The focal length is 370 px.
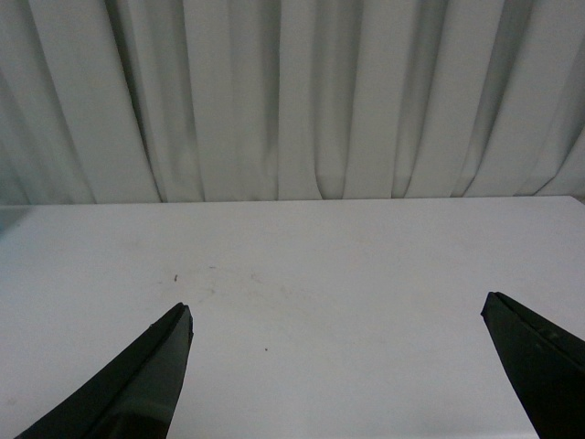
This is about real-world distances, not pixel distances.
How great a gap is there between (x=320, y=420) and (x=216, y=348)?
14.2 cm

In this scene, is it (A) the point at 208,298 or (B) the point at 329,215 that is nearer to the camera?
(A) the point at 208,298

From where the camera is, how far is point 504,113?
57.3 cm

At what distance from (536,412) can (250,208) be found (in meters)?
0.634

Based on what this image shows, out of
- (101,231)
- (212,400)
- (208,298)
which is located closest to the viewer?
(212,400)

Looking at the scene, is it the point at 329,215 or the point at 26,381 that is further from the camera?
the point at 329,215

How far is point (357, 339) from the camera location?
0.426 metres

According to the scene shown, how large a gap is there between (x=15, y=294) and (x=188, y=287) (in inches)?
9.40

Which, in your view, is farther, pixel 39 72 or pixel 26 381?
pixel 39 72

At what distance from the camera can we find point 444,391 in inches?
14.43

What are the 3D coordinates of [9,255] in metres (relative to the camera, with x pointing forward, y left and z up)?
(0.574, 0.451, -0.050)

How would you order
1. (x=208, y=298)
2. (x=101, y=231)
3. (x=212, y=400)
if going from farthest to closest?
(x=101, y=231)
(x=208, y=298)
(x=212, y=400)

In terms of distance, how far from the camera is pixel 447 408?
0.351 m

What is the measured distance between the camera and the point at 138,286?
1.668 ft

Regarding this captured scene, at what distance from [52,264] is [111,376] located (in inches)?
23.05

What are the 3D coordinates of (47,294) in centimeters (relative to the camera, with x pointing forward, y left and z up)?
(49.6, 33.8, -9.8)

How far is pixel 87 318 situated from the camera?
1.504ft

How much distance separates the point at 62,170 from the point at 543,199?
0.907m

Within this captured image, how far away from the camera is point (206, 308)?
1.545 feet

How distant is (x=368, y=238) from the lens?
0.616 m

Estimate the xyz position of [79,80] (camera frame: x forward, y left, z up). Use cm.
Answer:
(52.4, 31.0, 20.8)

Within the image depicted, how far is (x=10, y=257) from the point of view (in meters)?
0.569

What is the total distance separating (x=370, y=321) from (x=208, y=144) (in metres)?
0.371
